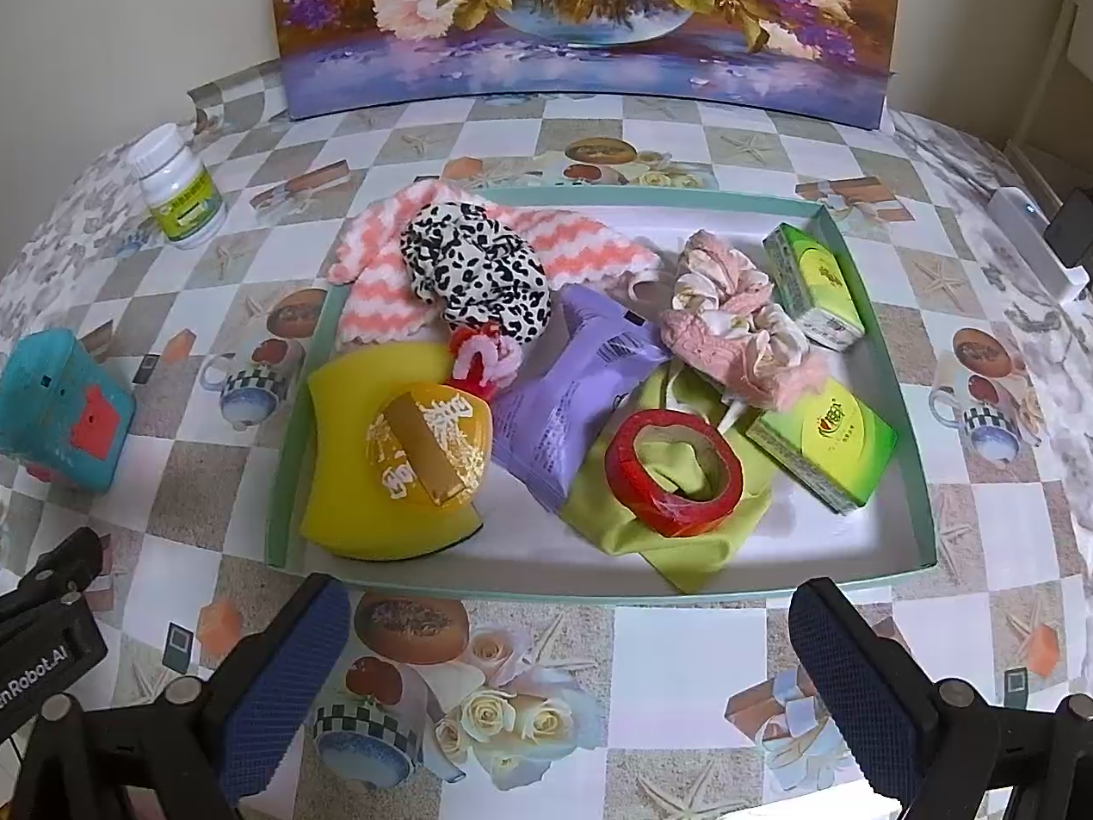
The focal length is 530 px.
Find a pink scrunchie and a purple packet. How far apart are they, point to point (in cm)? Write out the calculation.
Pink scrunchie: at (729, 314), depth ≈ 21.3 cm
Purple packet: at (571, 400), depth ≈ 22.4 cm
Offset across the image ≈ 7.6 cm
Depth offset = 22.4 - 21.3 = 1.1 cm
Straight-line distance = √(offset across the image² + depth offset²) = √(7.6² + 1.1²) = 7.7 cm
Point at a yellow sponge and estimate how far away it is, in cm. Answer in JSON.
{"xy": [357, 453], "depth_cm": 21.2}
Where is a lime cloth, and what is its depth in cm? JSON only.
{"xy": [682, 548], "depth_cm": 21.2}
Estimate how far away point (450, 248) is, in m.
0.23
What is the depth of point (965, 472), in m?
0.23
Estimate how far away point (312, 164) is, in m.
0.38
